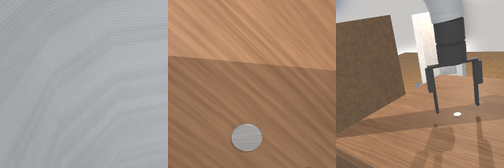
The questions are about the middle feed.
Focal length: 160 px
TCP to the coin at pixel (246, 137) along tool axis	1.9 cm
